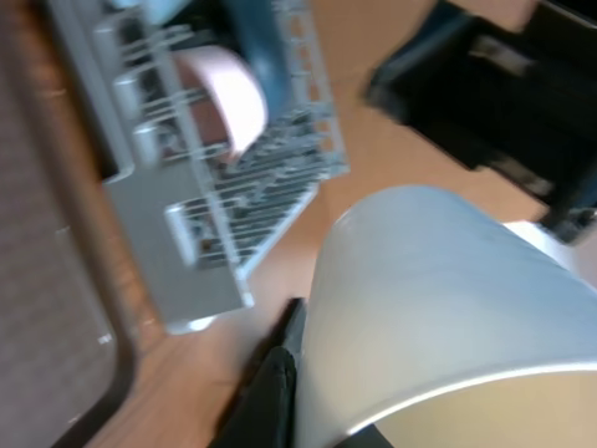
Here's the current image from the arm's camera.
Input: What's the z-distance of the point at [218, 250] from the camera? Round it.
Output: Roughly 36cm.
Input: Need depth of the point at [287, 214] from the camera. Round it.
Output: It's 57cm away.
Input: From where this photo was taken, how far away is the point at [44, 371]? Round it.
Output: 28cm from the camera.
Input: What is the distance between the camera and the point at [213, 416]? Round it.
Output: Maybe 45cm.
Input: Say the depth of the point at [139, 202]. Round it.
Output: 35cm.
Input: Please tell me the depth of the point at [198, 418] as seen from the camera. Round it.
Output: 43cm from the camera.
